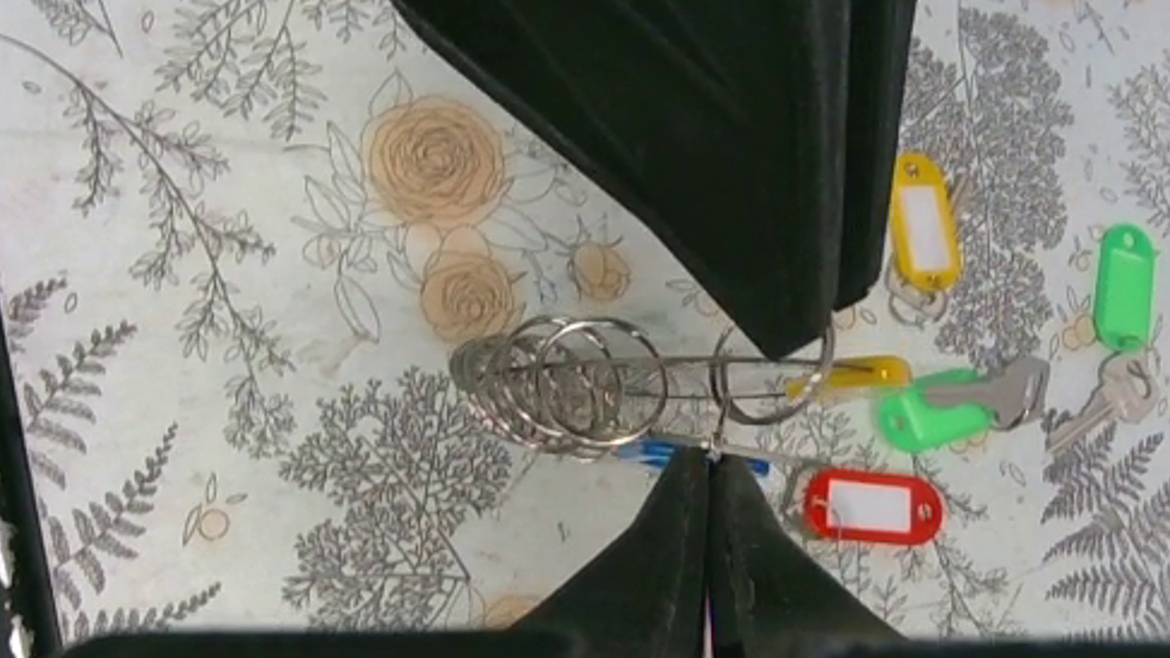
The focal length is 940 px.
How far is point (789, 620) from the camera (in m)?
0.08
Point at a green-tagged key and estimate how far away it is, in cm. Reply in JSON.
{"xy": [1125, 274], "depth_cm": 33.8}
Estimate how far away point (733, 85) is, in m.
0.12
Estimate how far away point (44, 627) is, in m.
0.23
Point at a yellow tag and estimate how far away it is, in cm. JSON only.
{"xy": [928, 253], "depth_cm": 31.1}
